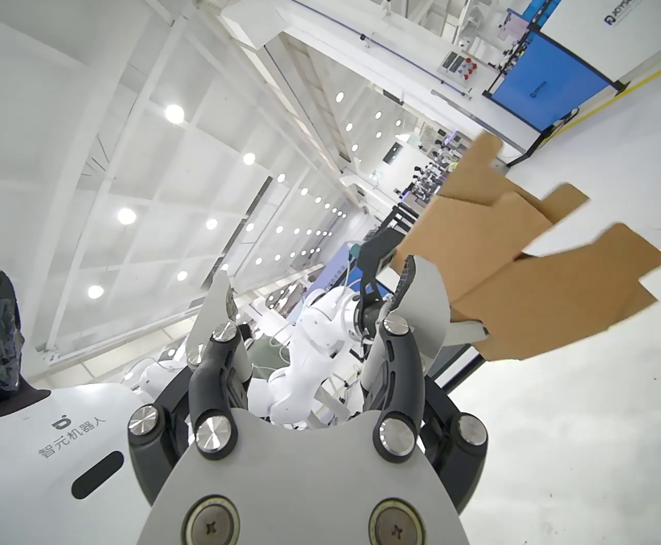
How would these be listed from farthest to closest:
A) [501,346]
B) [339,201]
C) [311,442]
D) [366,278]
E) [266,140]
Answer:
[339,201], [266,140], [366,278], [501,346], [311,442]

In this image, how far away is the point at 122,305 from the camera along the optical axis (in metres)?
4.399

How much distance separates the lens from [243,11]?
2.833 meters

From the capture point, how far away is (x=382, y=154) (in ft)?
19.253

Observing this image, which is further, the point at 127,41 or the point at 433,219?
the point at 127,41

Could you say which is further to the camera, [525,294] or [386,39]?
[386,39]

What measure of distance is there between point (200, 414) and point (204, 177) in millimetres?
4793

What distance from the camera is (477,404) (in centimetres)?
50.8

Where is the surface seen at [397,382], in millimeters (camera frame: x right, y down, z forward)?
(23, 33, 71)

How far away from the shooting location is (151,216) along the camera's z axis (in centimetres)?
389.9

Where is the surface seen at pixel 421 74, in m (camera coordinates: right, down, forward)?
(1.369, -2.568, 3.151)

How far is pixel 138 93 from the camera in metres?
2.877

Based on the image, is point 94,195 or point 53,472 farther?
point 94,195

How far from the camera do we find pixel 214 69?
3341mm

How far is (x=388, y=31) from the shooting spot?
3.124m

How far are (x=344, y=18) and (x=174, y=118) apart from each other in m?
2.675

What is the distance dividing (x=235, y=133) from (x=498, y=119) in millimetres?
3904

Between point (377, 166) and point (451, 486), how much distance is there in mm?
6505

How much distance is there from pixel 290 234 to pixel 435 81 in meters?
4.599

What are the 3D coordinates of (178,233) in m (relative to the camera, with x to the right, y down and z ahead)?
(-2.495, -0.610, 4.447)

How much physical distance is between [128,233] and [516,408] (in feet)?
15.613

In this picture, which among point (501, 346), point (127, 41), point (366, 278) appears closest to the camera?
point (501, 346)

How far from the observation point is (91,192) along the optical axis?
10.373 feet
